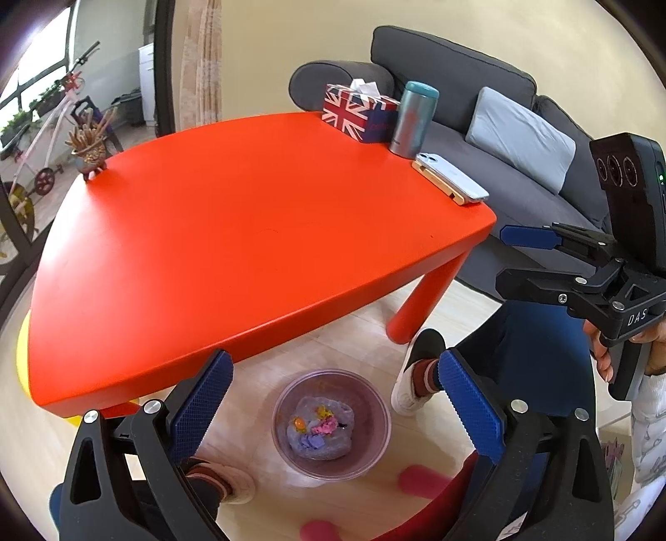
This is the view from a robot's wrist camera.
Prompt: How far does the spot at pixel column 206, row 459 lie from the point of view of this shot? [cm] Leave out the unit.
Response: 45.4

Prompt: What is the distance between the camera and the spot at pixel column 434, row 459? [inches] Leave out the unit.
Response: 21.0

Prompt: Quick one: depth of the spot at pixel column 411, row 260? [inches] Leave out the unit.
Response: 10.9

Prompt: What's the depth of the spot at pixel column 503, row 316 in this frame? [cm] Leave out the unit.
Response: 31.9

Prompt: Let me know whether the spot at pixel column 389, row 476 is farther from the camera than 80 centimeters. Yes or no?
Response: No

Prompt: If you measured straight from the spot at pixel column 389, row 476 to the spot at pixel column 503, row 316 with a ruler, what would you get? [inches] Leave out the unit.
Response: 19.1

